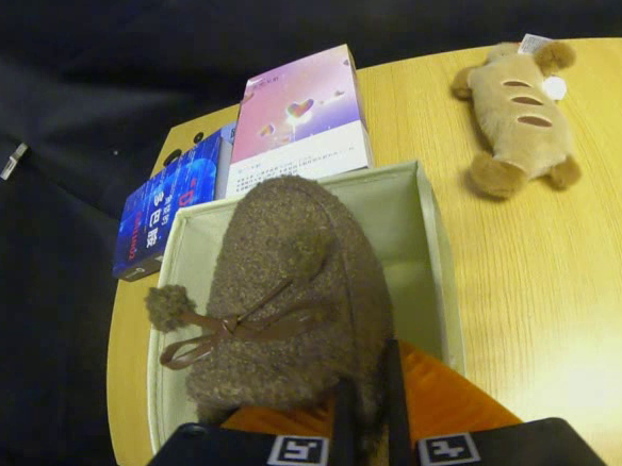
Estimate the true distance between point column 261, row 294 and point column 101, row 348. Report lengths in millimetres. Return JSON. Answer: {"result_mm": 843}
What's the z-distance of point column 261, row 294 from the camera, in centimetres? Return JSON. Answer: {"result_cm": 13.5}
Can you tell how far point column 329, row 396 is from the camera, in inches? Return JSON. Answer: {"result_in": 4.2}
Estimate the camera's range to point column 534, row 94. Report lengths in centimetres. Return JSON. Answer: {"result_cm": 29.1}
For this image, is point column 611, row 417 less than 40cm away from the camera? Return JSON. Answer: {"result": true}
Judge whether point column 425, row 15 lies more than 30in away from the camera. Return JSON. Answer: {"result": false}
